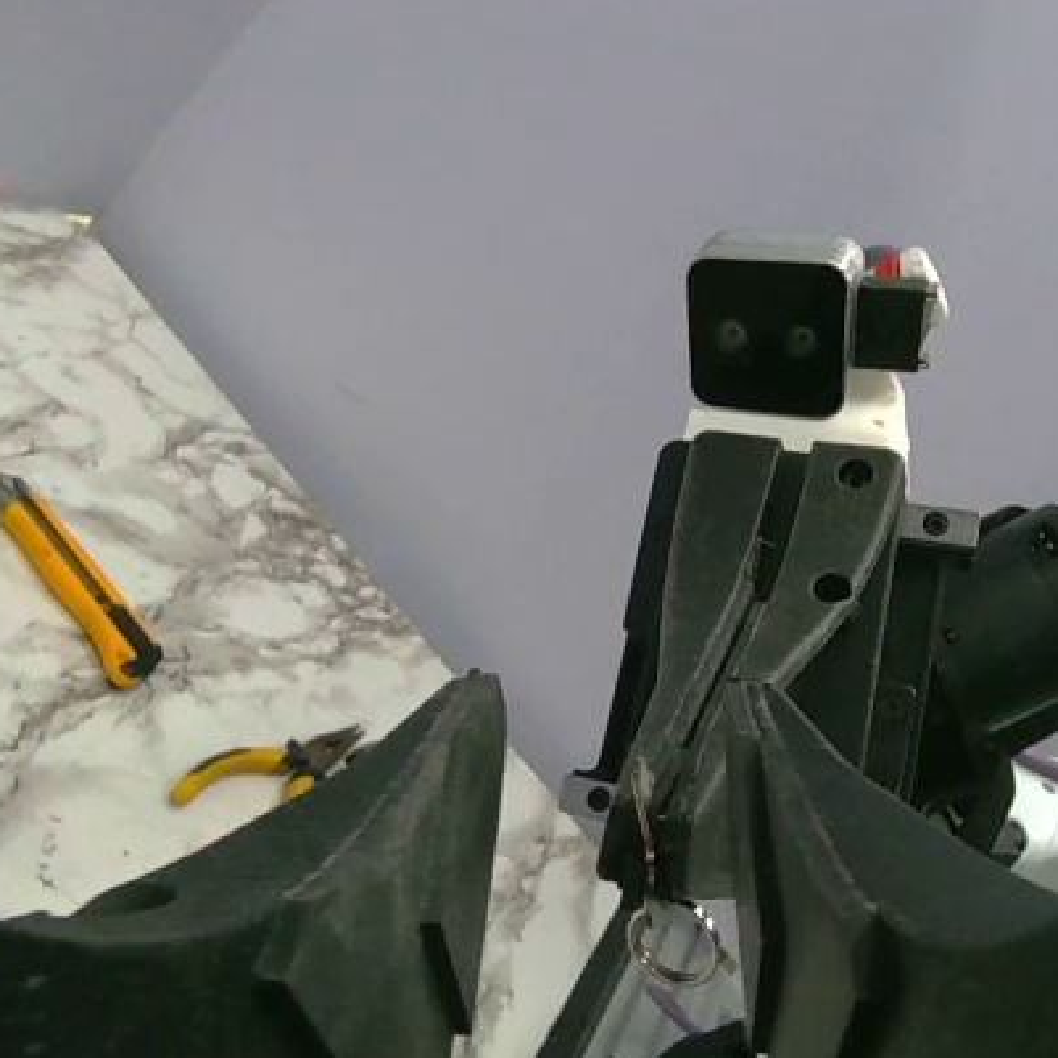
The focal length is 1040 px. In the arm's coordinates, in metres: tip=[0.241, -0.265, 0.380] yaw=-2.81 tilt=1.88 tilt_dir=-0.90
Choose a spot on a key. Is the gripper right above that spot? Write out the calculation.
Key: at (647, 829)
Spot straight below the gripper: left of the picture
Offset right in the picture ≈ 0.019 m
Offset up in the picture ≈ 0.000 m
Picture right, in the arm's axes = (cos(yaw), sin(yaw)) = (cos(-2.81), sin(-2.81)) = (-0.946, -0.326)
Picture up, in the arm's axes = (-sin(yaw), cos(yaw)) = (0.326, -0.946)
Move = offset right × picture right + offset up × picture up = 0.019 × (-0.946, -0.326) + 0.000 × (0.326, -0.946) = (-0.018, -0.006) m
Target = tip + move = (0.241, -0.265) + (-0.018, -0.006) = (0.223, -0.271) m
Distance to move = √((-0.018)² + (-0.006)²) = 0.019 m
Lined up (within 0.02 m)? 0.019 < 0.02, so yes
